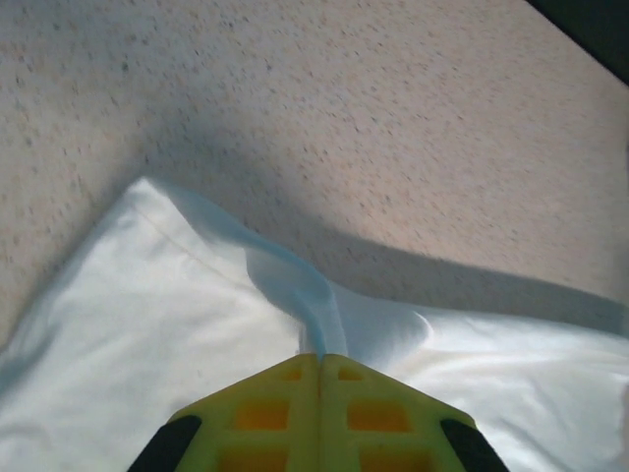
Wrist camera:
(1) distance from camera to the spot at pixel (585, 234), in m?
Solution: About 0.460 m.
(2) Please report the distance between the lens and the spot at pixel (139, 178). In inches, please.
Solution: About 9.1 in.
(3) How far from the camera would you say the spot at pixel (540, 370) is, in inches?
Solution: About 15.8 in.
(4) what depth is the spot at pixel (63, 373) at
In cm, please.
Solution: About 21.2 cm.
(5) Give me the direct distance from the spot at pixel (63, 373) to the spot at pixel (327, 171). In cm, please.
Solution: About 21.3 cm.
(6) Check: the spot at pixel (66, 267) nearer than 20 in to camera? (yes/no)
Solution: Yes.
